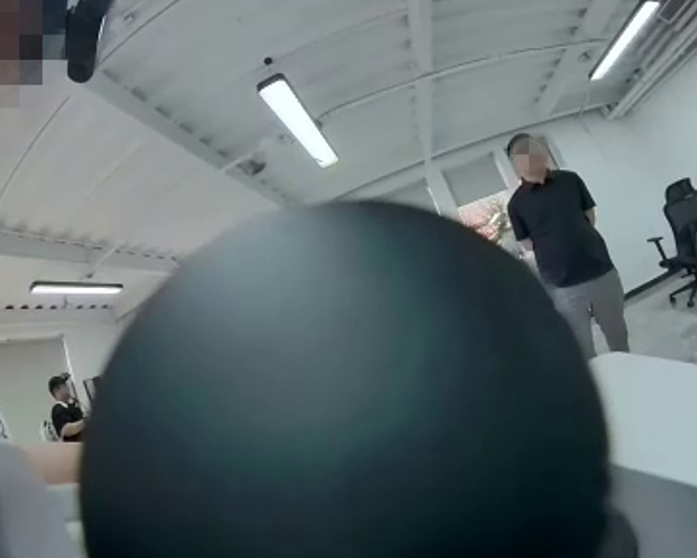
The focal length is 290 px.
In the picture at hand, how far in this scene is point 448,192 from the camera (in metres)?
3.462

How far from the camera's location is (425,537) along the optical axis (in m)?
0.057

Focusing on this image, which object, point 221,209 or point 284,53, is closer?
point 284,53

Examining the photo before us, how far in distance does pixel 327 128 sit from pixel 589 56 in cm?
263.7

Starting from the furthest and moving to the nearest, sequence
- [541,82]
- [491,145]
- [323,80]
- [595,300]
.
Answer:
[491,145] → [541,82] → [323,80] → [595,300]

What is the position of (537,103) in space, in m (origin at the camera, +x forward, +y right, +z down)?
(2.909, 2.302, -2.365)

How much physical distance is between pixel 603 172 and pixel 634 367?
12.027 ft

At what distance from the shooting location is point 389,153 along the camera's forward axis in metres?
3.400

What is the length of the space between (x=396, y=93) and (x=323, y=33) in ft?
3.197

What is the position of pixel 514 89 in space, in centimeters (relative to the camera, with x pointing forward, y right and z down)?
(261.8, 175.4, -222.4)

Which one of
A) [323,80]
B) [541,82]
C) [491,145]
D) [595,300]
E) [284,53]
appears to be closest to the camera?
[595,300]

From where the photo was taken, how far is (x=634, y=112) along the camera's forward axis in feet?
8.034

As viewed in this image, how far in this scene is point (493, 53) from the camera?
2.065 m

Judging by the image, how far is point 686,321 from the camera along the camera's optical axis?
136.8cm

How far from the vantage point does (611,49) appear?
5.107 feet

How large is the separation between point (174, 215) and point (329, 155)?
1858mm

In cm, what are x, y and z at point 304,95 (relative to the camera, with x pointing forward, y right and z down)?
(217.7, -41.2, -144.9)

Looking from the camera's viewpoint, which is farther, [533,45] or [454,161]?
[454,161]

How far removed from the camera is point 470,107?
111.39 inches

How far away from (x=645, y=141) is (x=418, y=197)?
3.400 m

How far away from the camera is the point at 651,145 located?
7.728 ft

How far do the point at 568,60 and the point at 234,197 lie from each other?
12.706ft
